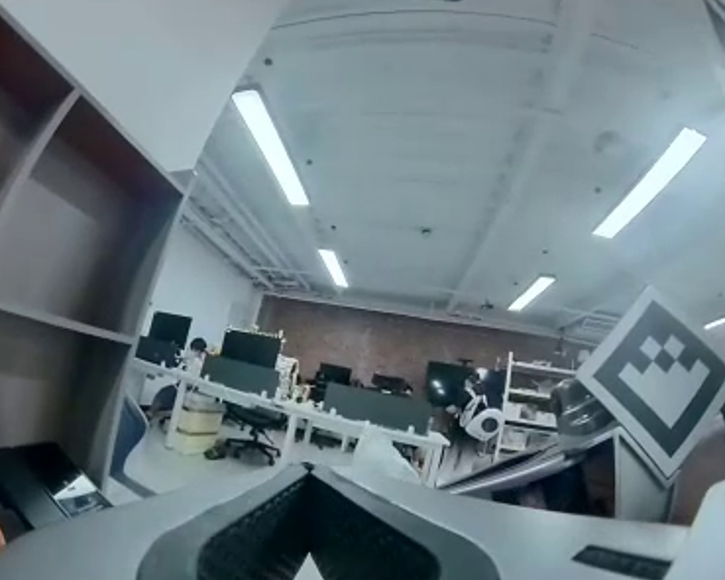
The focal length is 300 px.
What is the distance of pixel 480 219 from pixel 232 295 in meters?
3.951

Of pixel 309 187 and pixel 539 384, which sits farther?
pixel 539 384

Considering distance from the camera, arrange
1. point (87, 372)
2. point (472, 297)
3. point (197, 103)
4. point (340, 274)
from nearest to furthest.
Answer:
point (87, 372), point (197, 103), point (340, 274), point (472, 297)

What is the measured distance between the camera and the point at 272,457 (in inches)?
114.84

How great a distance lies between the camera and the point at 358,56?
1673mm

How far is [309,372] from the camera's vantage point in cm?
487.9

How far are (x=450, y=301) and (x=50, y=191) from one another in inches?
198.56

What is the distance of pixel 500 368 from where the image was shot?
4.830 m

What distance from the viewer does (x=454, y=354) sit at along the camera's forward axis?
4937 mm

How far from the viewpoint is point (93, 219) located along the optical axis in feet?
1.286

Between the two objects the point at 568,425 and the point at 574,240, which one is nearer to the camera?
the point at 568,425

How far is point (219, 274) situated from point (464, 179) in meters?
3.963

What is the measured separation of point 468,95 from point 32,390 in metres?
2.496

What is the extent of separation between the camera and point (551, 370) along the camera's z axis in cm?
445.7

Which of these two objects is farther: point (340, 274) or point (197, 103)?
point (340, 274)

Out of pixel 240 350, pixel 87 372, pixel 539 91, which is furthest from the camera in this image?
pixel 240 350

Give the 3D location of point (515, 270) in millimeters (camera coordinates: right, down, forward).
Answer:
(2119, -289, 4020)

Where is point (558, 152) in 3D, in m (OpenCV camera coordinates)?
(1.552, -1.072, 2.102)

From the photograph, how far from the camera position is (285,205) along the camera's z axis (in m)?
3.445

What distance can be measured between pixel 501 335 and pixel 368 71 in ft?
15.051

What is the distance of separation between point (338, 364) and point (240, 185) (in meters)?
3.216

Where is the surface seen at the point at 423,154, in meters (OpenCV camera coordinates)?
(0.535, -1.141, 2.446)

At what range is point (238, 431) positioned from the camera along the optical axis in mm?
3750
